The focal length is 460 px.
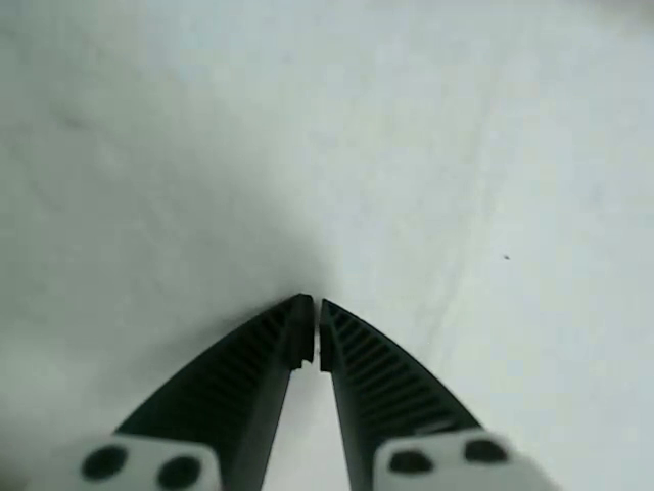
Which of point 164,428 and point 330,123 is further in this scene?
point 330,123

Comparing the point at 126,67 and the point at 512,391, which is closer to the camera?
the point at 126,67

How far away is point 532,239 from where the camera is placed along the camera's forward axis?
0.418 feet

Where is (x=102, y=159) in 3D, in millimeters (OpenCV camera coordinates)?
(-54, -20, 107)

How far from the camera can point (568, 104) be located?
0.399 feet

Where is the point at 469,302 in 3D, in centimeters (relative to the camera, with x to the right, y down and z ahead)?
(3.7, 1.6, 12.8)

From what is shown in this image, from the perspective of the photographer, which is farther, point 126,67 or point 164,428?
point 126,67

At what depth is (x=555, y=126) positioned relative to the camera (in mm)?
122

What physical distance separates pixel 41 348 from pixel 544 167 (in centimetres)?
13.6

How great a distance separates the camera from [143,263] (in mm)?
113

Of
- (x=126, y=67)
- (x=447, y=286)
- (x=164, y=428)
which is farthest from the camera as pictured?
(x=447, y=286)

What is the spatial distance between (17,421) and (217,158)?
3.28 inches

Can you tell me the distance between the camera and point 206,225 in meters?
0.11

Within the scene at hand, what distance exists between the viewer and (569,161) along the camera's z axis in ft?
0.41

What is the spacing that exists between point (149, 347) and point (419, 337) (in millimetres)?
71

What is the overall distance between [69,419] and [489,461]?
0.10m

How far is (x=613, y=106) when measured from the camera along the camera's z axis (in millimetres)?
124

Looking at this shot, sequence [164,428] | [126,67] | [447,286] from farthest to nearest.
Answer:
[447,286] > [126,67] > [164,428]

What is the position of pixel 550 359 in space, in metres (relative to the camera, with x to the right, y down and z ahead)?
(0.062, 0.033, 0.135)

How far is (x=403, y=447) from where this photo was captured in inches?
2.98

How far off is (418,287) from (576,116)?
0.202 ft

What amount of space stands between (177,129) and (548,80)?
94 mm

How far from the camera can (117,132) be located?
0.11 metres
